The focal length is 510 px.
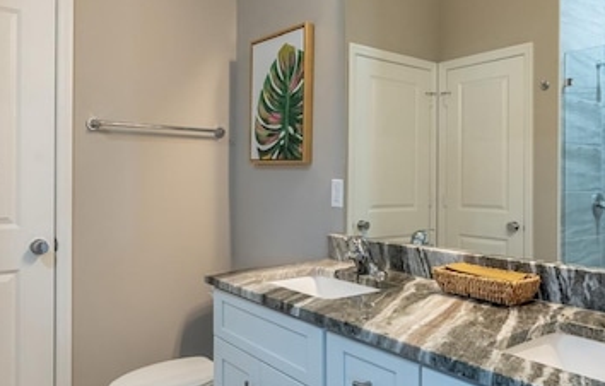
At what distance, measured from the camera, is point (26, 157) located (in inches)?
86.1

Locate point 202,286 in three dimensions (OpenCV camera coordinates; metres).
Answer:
(-0.52, 0.48, 2.70)

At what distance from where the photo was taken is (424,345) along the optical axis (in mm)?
1039

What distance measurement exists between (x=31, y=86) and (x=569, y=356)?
2189mm

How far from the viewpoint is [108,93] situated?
7.74 ft

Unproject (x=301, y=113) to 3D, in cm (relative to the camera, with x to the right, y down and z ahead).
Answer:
(0, -35, 223)

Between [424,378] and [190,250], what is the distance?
5.90 feet

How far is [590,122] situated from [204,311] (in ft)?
6.77

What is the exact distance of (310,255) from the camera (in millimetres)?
2253

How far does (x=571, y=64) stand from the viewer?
4.40 feet

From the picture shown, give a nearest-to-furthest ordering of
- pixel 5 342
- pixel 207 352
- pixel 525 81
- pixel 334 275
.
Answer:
pixel 525 81
pixel 334 275
pixel 5 342
pixel 207 352

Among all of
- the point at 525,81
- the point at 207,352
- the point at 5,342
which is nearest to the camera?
the point at 525,81

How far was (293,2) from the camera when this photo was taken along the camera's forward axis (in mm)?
2317

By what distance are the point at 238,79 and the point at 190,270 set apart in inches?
40.6

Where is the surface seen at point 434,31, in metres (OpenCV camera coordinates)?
(0.46, -0.56, 1.72)

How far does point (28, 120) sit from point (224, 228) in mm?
1060

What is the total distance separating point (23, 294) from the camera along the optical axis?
2212mm

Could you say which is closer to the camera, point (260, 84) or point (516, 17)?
point (516, 17)

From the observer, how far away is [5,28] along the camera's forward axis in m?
2.12

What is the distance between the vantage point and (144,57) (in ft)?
8.03

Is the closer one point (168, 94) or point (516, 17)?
point (516, 17)

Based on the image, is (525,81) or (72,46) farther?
(72,46)

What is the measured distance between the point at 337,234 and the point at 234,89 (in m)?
1.08
